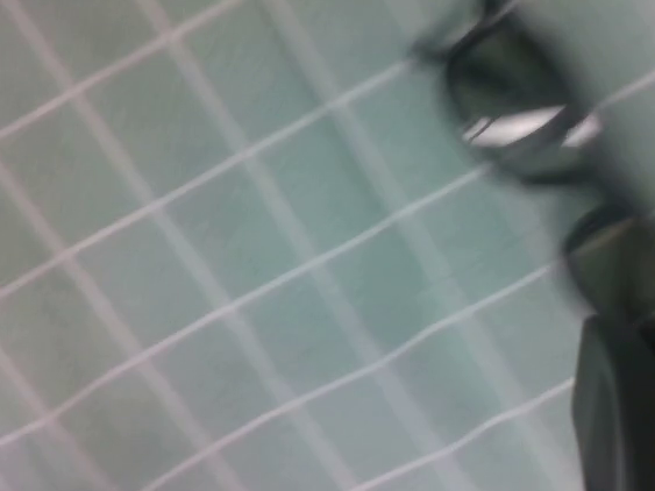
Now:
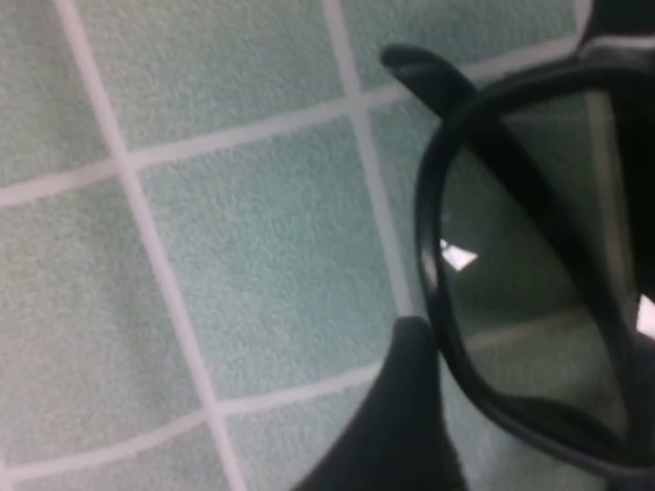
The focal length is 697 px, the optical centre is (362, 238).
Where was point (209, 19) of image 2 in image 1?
[377, 18]
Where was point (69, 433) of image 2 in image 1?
[354, 235]
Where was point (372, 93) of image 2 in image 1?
[457, 30]
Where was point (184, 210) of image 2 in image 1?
[383, 111]
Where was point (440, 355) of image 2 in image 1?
on the gripper
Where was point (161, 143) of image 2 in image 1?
[367, 82]
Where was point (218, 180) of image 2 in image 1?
[395, 93]
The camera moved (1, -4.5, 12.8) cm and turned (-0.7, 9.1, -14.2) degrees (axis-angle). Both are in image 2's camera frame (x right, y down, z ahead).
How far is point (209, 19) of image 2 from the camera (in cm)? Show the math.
In image 1: (377, 18)
Lens distortion: small
With the camera's turn undone = (377, 18) rotated by (0.7, -9.1, 14.2) degrees = (322, 5)
Parallax in x = 322 - 209 = 113 px
Pixels from centre = 322 - 362 = -40 px
Depth = (focal length * move right - pixels from centre * move ahead) / parallax = (697 * 1 - (-40) * 12.8) / 113 = (697 - (-512)) / 113 = 1209 / 113 = 10.7 cm
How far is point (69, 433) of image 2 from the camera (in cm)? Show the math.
In image 1: (354, 235)
Lens distortion: small
With the camera's turn undone = (354, 235) rotated by (0.7, -9.1, 14.2) degrees = (245, 211)
Parallax in y = 211 - 433 = -222 px
Pixels from centre = 211 - 238 = -27 px
Depth = (focal length * move down - pixels from centre * move ahead) / parallax = (697 * (-4.5) - (-27) * 12.8) / (-222) = (-3136.5 - (-345.6)) / (-222) = -2790.9 / (-222) = 12.6 cm
